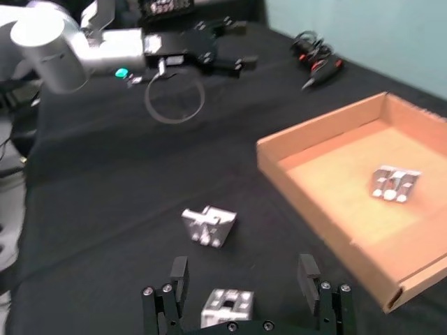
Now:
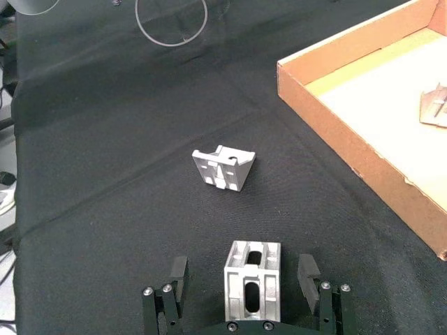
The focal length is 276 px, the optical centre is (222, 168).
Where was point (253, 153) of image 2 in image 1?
[234, 215]
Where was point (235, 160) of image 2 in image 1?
[218, 220]
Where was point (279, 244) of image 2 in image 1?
[252, 292]
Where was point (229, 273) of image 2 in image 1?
[206, 316]
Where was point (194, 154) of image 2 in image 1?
[184, 214]
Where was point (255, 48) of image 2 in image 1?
[241, 127]
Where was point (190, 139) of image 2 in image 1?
[181, 200]
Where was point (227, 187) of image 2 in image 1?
[209, 244]
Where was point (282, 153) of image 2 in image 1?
[258, 216]
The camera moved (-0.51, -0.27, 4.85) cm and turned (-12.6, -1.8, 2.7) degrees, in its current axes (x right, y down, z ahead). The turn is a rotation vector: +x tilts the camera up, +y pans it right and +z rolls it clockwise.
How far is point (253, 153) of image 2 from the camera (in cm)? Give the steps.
Match in image 1: (234, 215)
Lens distortion: small
With the camera's turn undone = (234, 215) rotated by (12.6, 1.8, -2.7) degrees = (243, 153)
Parallax in x = 243 - 253 = -10 px
Pixels from centre = 243 - 222 = 21 px
Depth = (focal length · move right - pixels from centre · move ahead) / parallax = (276 · (-0.51) - 21 · 4.85) / (-10) = (-140.76 - 101.85) / (-10) = -242.61 / (-10) = 24.3 cm
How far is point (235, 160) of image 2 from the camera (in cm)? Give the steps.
Match in image 1: (218, 220)
Lens distortion: small
With the camera's turn undone = (218, 220) rotated by (12.6, 1.8, -2.7) degrees = (228, 159)
Parallax in x = 228 - 235 = -7 px, too small to triangulate
Depth by eye ≈ 19.8 cm
